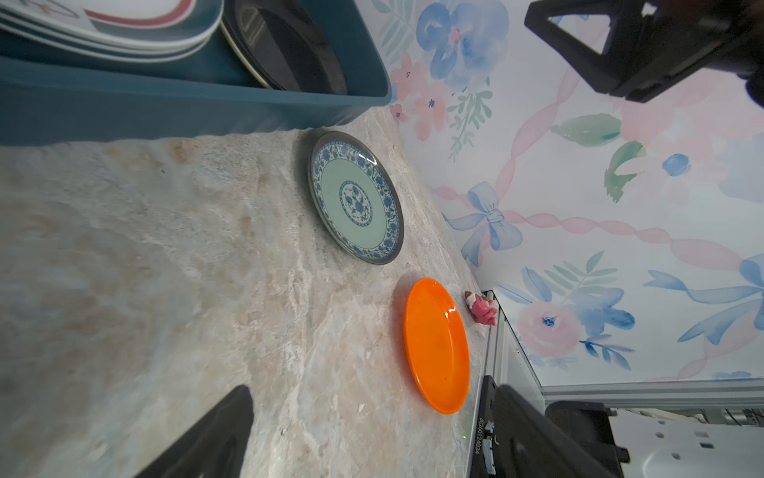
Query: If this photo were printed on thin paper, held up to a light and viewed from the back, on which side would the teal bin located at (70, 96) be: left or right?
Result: right
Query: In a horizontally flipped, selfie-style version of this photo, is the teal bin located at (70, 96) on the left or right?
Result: right
